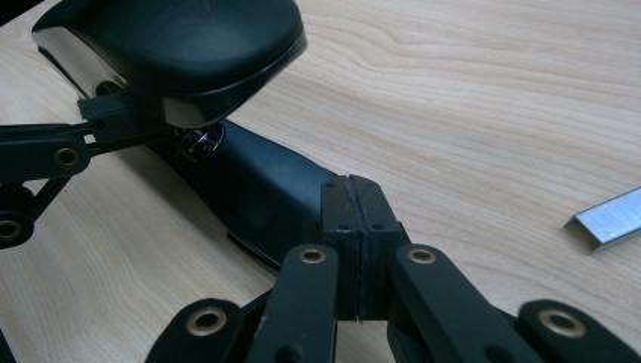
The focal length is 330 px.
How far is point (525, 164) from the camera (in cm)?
14.2
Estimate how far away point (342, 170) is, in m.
0.161
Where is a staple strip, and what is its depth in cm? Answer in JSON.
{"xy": [608, 218], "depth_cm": 11.3}
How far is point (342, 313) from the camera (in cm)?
7.8
